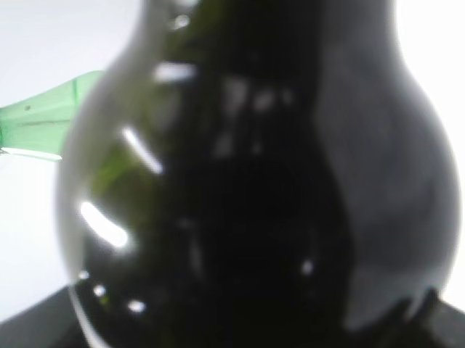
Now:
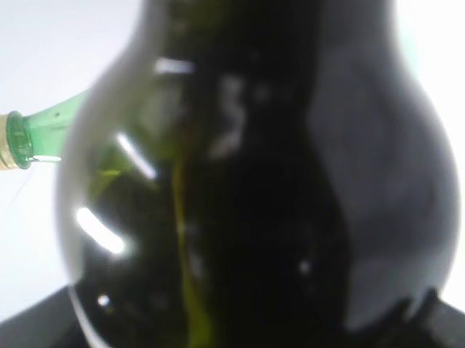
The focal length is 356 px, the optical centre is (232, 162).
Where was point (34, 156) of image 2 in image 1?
[3, 149]
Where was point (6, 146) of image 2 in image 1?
out of view
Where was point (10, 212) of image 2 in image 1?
out of view
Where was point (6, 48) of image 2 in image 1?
out of view
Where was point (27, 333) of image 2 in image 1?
on the gripper
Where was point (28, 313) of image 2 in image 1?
on the gripper
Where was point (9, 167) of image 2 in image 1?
out of view
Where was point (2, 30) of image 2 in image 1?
out of view
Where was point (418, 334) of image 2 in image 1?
on the gripper
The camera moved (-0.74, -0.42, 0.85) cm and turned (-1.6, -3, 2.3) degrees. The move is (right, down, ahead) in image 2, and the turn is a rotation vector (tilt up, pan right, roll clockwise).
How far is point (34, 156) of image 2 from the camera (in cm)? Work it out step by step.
Same point in image 1: (3, 149)
Lens distortion: small
With the camera's turn undone = (3, 149) rotated by (1.6, 3, -2.3) degrees = (28, 148)
Shift in y = 148 - 156 = -8 px, too small to triangulate
Depth by eye ~ 15.4 cm
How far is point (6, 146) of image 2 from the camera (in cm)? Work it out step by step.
Same point in image 1: out of view, so can't triangulate
Depth by eye ~ 14.6 cm
